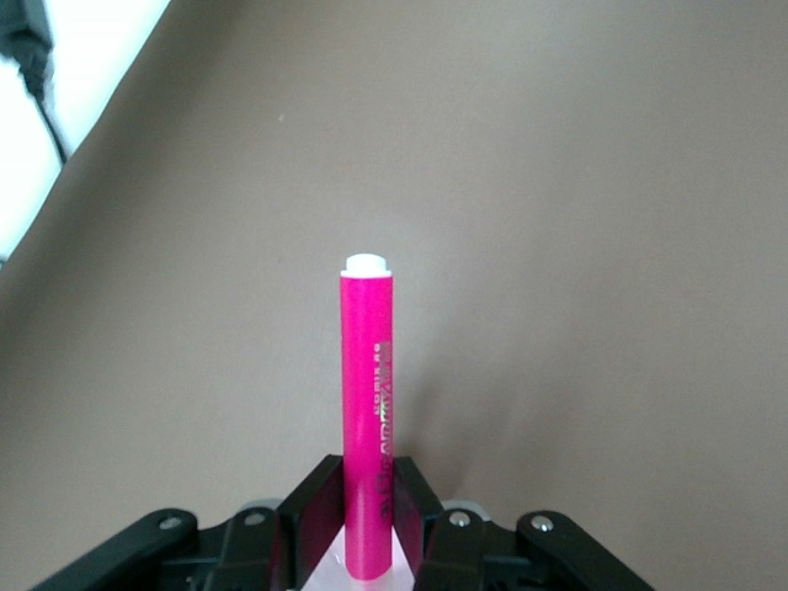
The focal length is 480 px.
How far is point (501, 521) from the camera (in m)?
0.348
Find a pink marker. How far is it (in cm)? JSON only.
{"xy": [365, 282], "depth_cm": 14.3}
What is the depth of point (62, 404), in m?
0.365
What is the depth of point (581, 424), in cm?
35.8
